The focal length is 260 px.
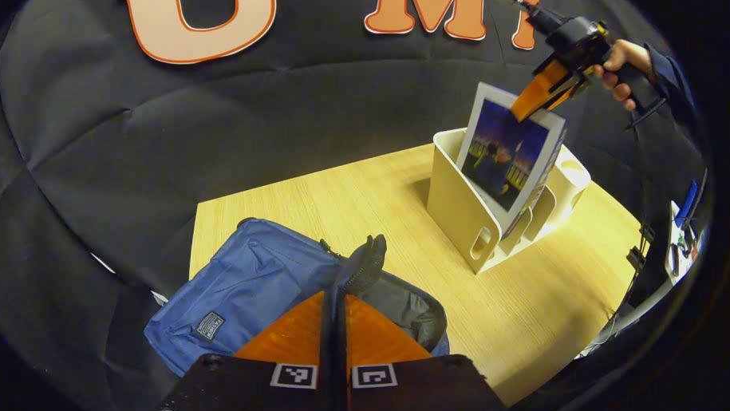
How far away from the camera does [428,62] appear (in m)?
0.51

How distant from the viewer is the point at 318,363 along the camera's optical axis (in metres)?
0.08

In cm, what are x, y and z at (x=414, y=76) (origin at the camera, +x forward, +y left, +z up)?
(53.3, -13.0, 34.5)

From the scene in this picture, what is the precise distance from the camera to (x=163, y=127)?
400 mm

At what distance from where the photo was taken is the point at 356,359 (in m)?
0.08

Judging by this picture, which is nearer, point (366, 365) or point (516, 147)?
point (366, 365)

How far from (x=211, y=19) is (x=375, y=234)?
0.58 metres

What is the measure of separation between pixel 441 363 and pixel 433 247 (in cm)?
45.1

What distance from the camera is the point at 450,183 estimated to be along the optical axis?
1.505ft

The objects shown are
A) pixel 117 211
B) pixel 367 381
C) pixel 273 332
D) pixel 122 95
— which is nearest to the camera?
pixel 367 381

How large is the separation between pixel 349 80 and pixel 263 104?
0.636 feet

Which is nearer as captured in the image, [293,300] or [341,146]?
[293,300]

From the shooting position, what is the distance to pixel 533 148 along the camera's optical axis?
0.30 metres

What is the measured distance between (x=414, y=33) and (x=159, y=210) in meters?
0.80

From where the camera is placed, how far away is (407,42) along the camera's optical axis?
17.61 inches

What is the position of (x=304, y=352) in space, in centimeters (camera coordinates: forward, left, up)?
(8.2, 2.1, -6.5)

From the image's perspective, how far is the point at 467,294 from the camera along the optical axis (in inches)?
16.62

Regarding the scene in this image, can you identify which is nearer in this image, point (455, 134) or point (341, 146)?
point (455, 134)

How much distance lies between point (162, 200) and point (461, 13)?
932 mm

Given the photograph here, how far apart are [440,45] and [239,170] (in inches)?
24.33

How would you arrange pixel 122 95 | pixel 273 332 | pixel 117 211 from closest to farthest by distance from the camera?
1. pixel 273 332
2. pixel 122 95
3. pixel 117 211

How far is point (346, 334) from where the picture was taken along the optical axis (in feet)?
0.33

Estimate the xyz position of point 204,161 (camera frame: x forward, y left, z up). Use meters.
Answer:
(0.522, 0.386, 0.118)
